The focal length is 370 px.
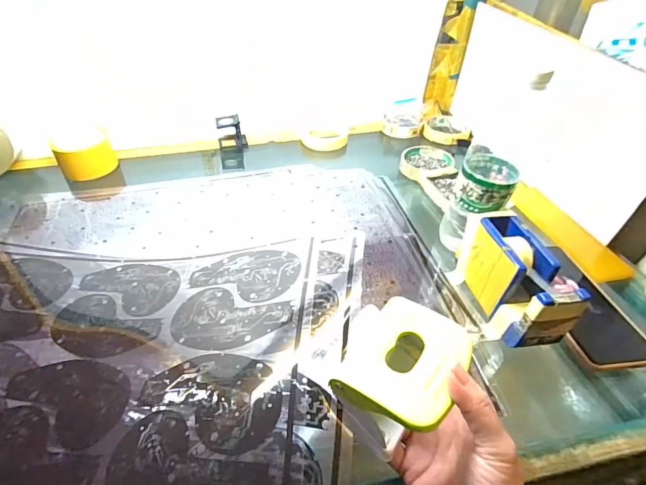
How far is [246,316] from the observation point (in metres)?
0.342

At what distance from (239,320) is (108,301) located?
181 millimetres

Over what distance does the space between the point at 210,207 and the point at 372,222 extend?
0.245 meters

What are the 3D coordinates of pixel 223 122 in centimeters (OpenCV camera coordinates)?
(-19.1, -22.6, 68.9)

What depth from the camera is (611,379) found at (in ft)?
1.921

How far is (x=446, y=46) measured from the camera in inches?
30.39

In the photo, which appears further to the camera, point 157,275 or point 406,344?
point 157,275

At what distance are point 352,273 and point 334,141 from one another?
0.430 metres

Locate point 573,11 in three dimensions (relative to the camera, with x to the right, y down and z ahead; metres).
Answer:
(0.454, -0.425, 0.747)

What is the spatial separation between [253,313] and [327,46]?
68.6cm

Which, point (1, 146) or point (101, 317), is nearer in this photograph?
point (101, 317)

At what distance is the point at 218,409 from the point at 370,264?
270mm

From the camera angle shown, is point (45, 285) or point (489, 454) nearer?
point (489, 454)

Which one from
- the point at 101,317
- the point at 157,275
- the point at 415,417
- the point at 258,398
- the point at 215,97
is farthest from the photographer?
the point at 215,97

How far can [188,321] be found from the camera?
0.362 m

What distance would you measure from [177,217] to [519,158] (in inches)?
22.00

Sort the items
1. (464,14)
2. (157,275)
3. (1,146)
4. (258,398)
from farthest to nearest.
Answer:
1. (464,14)
2. (1,146)
3. (157,275)
4. (258,398)

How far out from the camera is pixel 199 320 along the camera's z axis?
0.358 m

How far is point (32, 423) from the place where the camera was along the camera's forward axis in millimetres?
306

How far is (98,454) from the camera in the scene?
28.0 centimetres

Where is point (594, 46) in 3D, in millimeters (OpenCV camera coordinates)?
(344, -252, 526)

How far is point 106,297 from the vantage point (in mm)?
411

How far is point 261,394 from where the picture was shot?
27.7 cm
